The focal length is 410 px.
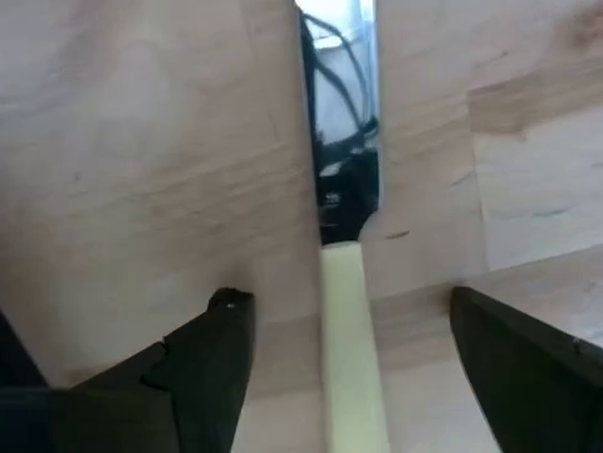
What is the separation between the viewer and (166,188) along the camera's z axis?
99 millimetres

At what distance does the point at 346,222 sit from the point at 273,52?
0.140 feet

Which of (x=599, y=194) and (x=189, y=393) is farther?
(x=599, y=194)

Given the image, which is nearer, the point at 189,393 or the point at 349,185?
the point at 189,393

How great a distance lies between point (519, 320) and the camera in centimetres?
8.2

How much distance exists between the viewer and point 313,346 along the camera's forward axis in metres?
0.117

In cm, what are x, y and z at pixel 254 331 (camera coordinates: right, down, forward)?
(-1.2, 2.8, 10.7)

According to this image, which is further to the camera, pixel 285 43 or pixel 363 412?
pixel 363 412

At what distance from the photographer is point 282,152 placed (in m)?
0.095

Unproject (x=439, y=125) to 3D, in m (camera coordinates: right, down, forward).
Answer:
(0.032, -0.023, 0.093)

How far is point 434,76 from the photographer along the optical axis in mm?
89

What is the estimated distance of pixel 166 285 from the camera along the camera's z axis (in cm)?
11.0

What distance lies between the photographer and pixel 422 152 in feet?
0.313

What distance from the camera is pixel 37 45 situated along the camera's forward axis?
88mm

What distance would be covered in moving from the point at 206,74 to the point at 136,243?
46 millimetres

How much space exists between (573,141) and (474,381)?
6.1 centimetres

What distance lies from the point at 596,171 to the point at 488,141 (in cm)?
2.9

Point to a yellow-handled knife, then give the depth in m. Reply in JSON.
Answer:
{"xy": [347, 340], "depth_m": 0.112}
